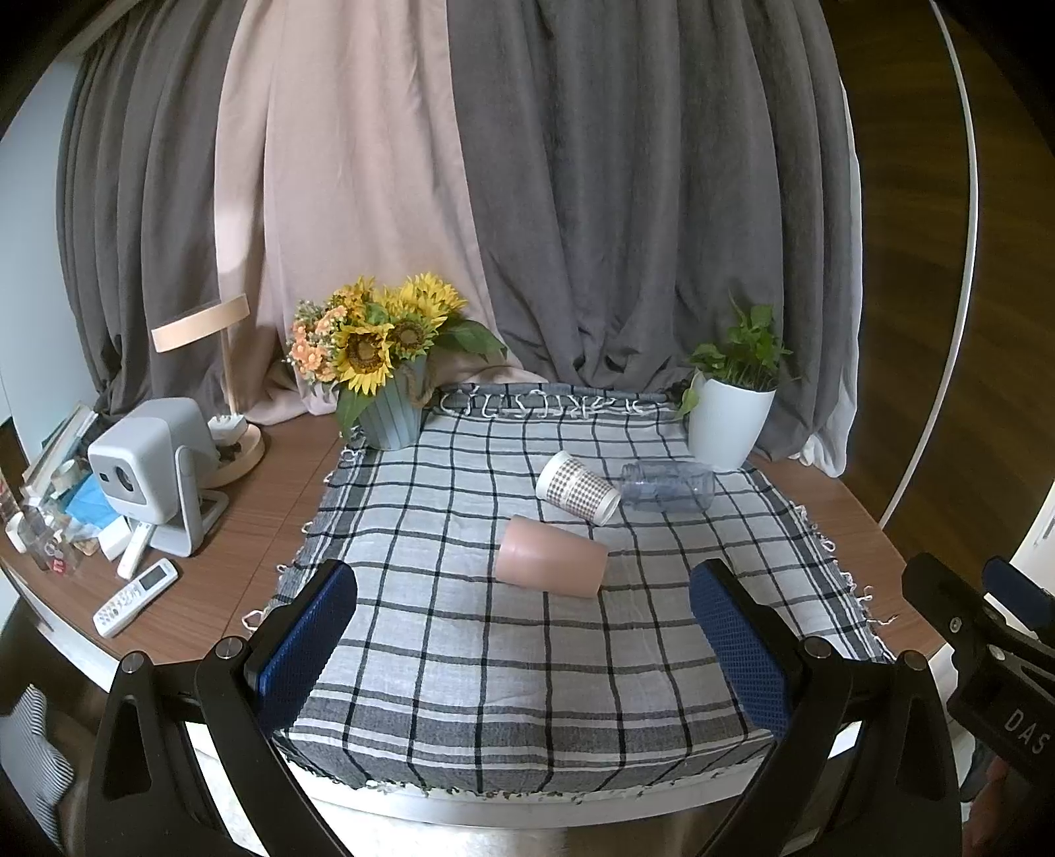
If the robot collected items in top-down order as shown in the photo, which of the sunflower vase or the pink cup at (551, 556) would be collected later? the pink cup
Is a rightward sweep from the image centre the one that risks meeting the lamp? no
Suppose the picture is reflected across a vertical line. Would the lamp then sit to the right or left of the sunflower vase? right
If this photo were rotated 90 degrees counterclockwise, would the white patterned paper cup at (577, 488) be above or below the sunflower vase? above
